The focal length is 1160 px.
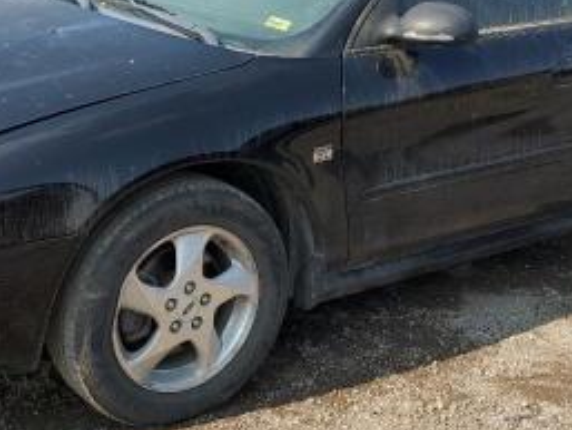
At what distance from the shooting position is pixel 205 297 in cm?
322

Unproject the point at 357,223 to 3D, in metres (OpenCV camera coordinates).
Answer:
(0.21, 0.03, 3.49)

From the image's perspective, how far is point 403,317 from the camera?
3987 millimetres

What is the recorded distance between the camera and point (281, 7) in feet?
11.7

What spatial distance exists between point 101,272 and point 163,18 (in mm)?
953

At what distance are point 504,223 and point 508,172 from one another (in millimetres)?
194

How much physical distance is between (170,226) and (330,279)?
661 millimetres

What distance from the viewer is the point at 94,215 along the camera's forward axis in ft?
9.64

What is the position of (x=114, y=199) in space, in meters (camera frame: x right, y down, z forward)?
(-0.44, -0.04, 2.97)

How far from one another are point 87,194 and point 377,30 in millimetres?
1059

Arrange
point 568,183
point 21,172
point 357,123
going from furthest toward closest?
point 568,183 > point 357,123 > point 21,172

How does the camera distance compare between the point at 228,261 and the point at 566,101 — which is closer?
the point at 228,261

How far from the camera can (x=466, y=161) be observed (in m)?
3.68

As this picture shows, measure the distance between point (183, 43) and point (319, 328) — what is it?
43.3 inches

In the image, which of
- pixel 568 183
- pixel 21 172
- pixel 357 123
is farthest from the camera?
pixel 568 183

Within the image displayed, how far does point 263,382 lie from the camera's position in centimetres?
353

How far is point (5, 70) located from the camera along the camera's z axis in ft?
10.5

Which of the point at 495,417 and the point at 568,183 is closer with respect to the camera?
the point at 495,417

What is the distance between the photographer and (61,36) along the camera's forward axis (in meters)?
3.45

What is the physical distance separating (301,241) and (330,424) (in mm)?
526

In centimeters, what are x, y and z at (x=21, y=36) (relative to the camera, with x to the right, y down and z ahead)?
(-80, -54, 347)

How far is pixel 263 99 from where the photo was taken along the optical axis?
3.23 meters
